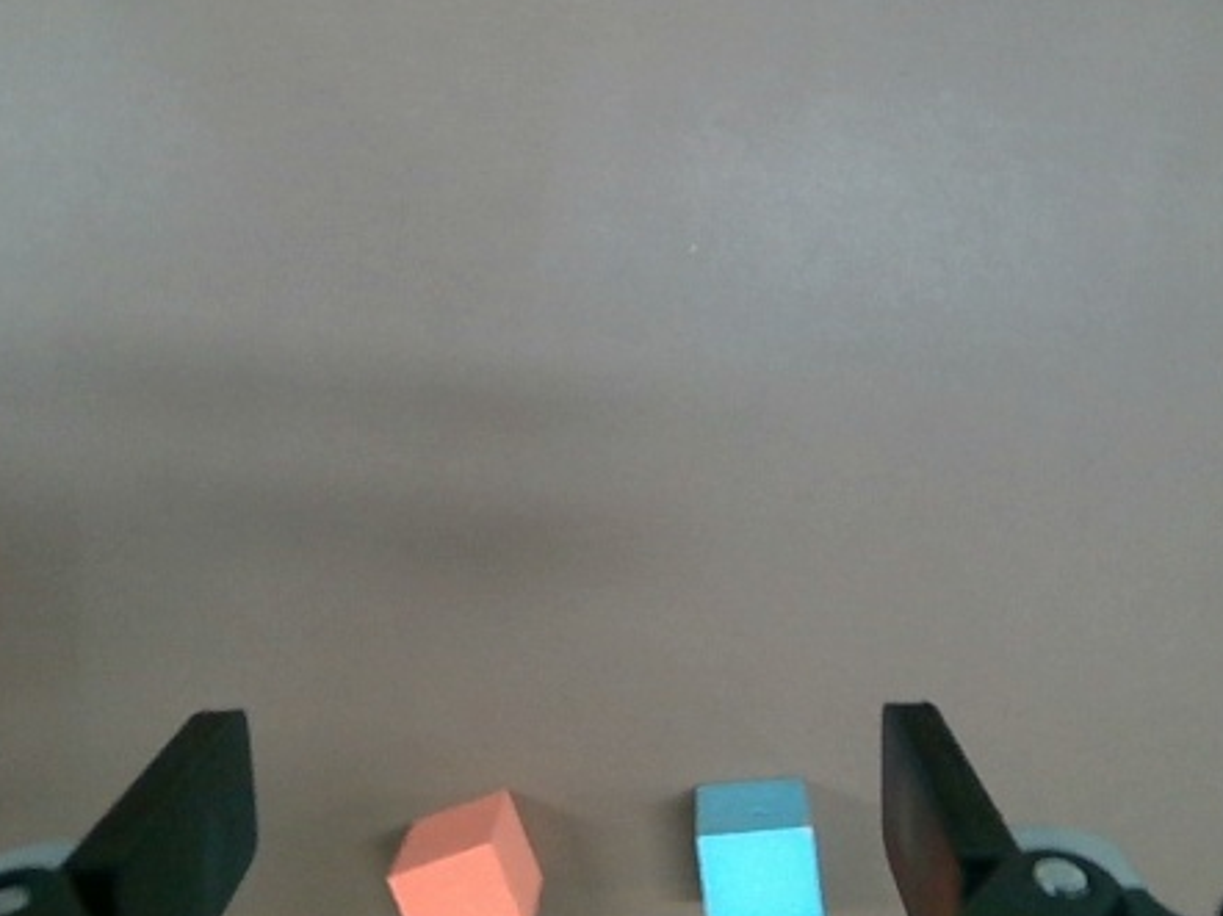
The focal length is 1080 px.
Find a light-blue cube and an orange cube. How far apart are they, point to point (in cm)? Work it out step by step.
Light-blue cube: at (753, 826), depth ≈ 57.4 cm
Orange cube: at (463, 878), depth ≈ 56.5 cm
Difference across the image ≈ 15.7 cm
Depth difference = 57.4 − 56.5 = 0.9 cm
Total distance = √(difference across the image² + depth difference²) = √(15.7² + 0.9²) = 15.7 cm
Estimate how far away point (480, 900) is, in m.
0.57
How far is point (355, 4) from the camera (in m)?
0.61
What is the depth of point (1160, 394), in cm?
60.0
